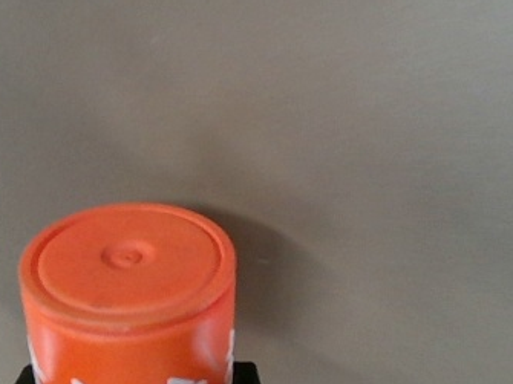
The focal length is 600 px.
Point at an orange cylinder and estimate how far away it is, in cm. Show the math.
Location: (127, 283)
Edges: (34, 367), (230, 367)
Span in the image = 230 - 34 = 196 px
Physical span ~ 4.2 cm
Distance = focal length * physical span / span in the image = 600 * 4.2 / 196 = 12.9 cm
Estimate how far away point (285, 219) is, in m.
0.15
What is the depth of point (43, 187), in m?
0.17
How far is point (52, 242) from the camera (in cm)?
13.3
